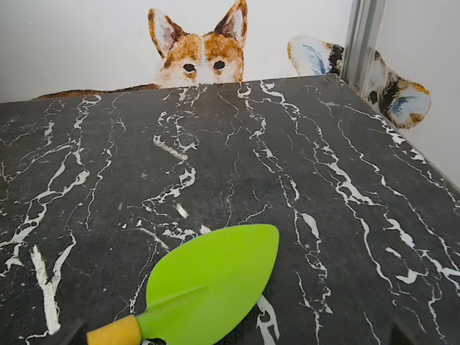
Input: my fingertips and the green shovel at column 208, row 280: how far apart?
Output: About 12.5 centimeters.
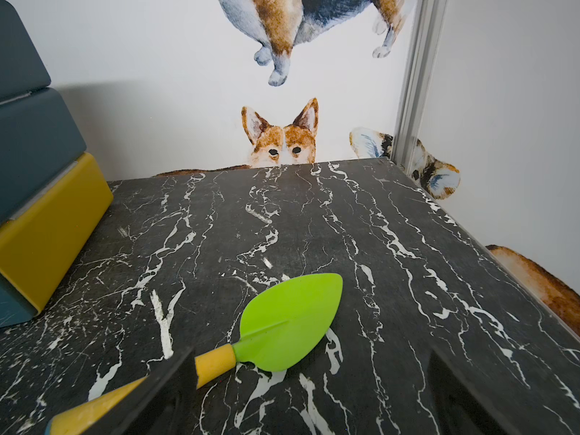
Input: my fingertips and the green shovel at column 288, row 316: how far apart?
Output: About 12.9 centimeters.
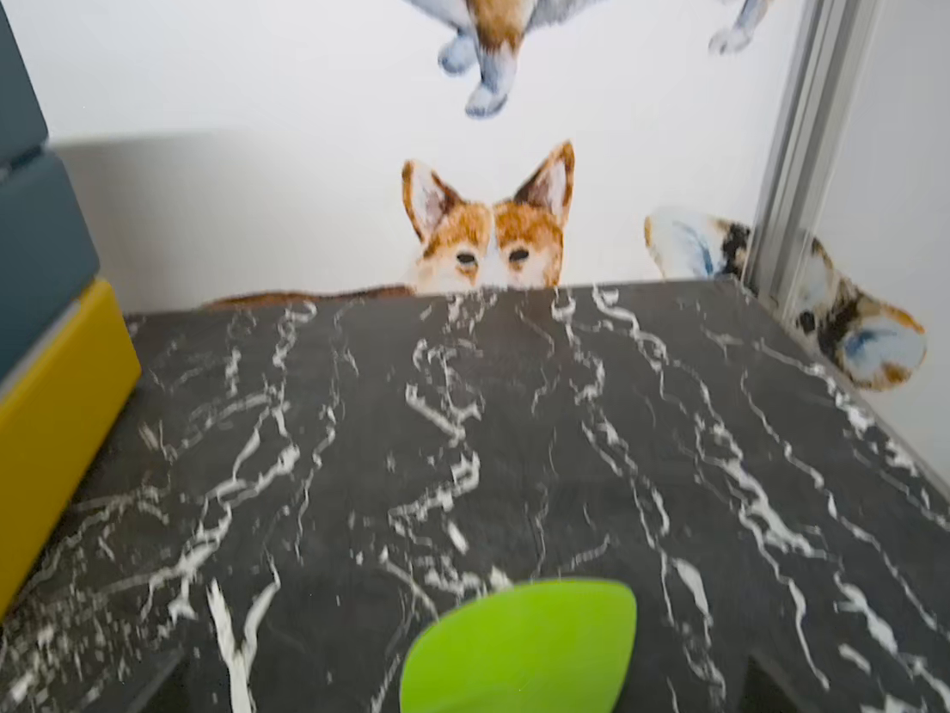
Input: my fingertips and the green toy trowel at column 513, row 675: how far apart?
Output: About 15.0 centimeters.
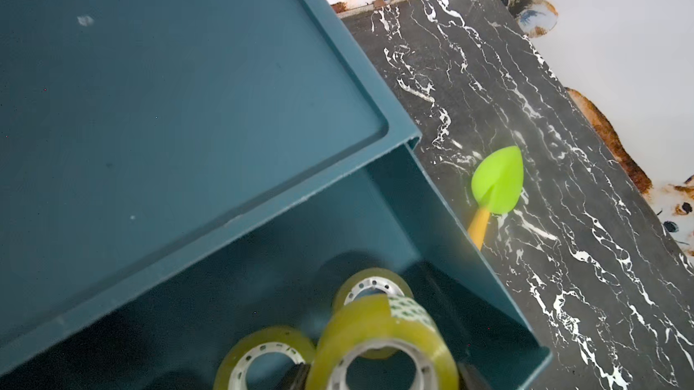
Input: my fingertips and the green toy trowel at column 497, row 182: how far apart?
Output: About 34.9 centimeters.
